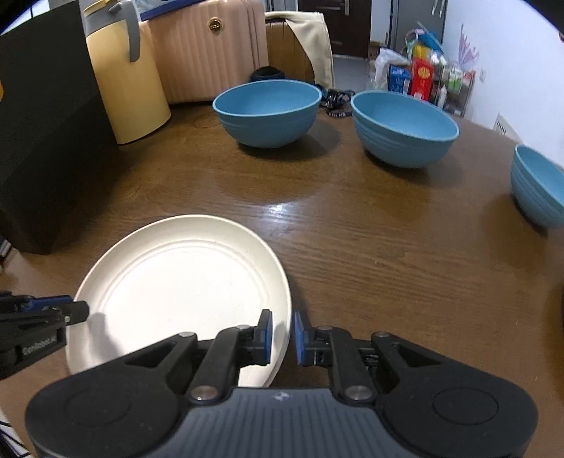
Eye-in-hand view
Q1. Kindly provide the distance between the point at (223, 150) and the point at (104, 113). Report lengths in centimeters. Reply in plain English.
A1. The distance from the point at (223, 150) to the point at (104, 113) is 24.9 centimeters.

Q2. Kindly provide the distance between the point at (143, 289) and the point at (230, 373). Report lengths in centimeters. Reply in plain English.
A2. The distance from the point at (143, 289) to the point at (230, 373) is 17.2 centimeters.

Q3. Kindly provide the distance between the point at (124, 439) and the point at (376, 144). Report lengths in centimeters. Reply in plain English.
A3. The distance from the point at (124, 439) to the point at (376, 144) is 32.7 centimeters.

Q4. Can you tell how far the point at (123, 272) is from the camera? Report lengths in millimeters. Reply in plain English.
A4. Seen from the camera, the point at (123, 272) lies at a depth of 208 millimeters.

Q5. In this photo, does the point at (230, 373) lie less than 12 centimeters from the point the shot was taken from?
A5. Yes.

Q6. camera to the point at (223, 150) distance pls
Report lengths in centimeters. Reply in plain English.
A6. The point at (223, 150) is at a depth of 36.0 centimeters.

